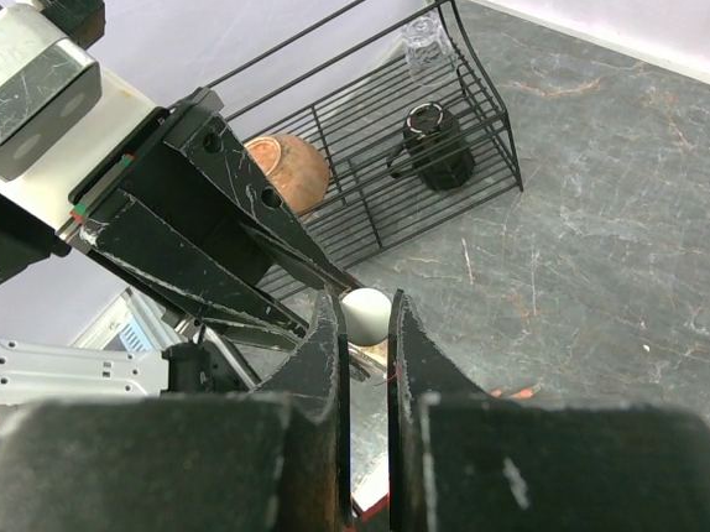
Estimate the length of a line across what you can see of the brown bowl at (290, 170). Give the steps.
True size ≈ 9.9 cm
Edge pixels: (271, 135), (321, 201)
Size in pixels = √((321 − 271)² + (201 − 135)²) = 83 px
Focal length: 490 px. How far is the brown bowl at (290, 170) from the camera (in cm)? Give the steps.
Depth = focal length × true size ÷ size in pixels = 490 × 9.9 ÷ 83 = 58.4 cm
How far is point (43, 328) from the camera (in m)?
0.777
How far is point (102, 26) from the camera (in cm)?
14.8
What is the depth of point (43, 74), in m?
0.129
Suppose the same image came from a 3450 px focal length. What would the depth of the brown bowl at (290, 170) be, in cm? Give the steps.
Depth = focal length × true size ÷ size in pixels = 3450 × 9.9 ÷ 83 = 411.5 cm
